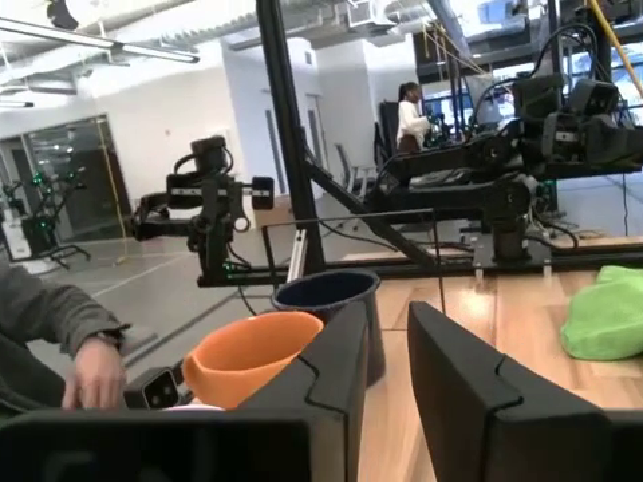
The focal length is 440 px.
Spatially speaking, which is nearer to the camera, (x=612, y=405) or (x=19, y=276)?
(x=612, y=405)

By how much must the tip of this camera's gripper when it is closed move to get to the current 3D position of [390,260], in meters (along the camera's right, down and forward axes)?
(0.118, 0.019, 0.740)

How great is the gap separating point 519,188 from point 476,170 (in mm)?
74

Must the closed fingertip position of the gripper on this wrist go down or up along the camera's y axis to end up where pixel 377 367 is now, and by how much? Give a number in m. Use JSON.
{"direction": "down", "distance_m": 0.101}

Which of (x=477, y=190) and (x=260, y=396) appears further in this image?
(x=477, y=190)

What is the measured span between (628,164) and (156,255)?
5.022 m

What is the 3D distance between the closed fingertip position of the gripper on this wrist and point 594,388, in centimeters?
39.0

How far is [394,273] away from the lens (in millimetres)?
793

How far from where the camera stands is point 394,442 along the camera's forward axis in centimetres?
31.7

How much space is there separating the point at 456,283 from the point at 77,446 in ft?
2.381

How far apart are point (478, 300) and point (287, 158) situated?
40.9cm

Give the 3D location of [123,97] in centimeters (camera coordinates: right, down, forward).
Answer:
(-234.9, -172.3, 536.1)

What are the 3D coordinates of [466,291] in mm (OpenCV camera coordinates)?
(232, 80, 677)

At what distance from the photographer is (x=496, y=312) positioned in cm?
58.4

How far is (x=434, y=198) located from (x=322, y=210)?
0.226m

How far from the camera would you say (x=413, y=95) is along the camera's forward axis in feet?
13.962

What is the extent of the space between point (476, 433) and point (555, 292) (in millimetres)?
637

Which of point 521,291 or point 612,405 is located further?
point 521,291

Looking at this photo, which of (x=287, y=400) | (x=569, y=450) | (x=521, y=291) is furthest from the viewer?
(x=521, y=291)

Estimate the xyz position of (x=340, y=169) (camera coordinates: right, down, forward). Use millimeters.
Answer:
(253, -894, 5438)

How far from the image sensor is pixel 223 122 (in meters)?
5.264

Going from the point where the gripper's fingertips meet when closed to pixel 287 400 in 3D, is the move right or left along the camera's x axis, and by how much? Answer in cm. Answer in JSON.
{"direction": "left", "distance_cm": 2.3}

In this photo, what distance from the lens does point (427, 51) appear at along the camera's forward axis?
16.271 ft

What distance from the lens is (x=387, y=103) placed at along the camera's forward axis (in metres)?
5.124

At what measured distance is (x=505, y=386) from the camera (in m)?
0.061

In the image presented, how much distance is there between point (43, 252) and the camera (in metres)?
5.402

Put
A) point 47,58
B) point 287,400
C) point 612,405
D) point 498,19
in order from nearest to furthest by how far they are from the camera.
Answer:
point 287,400
point 612,405
point 498,19
point 47,58
